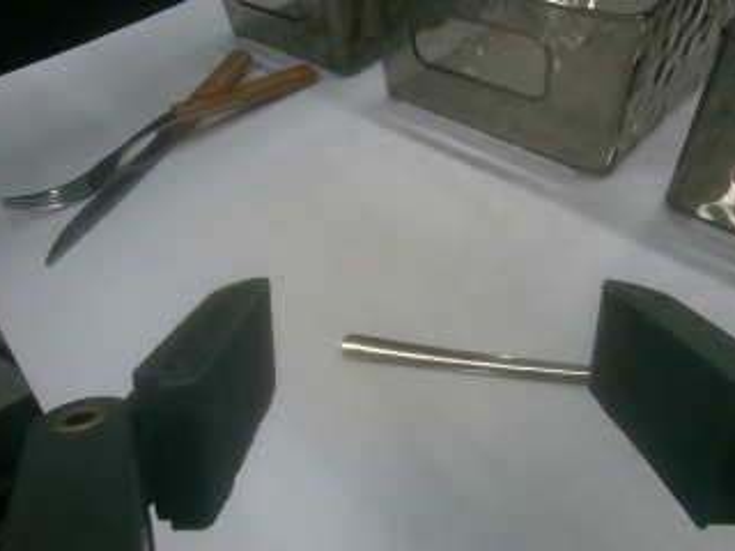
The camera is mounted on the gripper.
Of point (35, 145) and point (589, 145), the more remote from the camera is point (35, 145).
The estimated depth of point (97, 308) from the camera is nine inches.
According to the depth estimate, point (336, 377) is seven inches from the camera.
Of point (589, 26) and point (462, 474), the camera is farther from point (589, 26).
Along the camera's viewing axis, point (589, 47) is eight inches out.
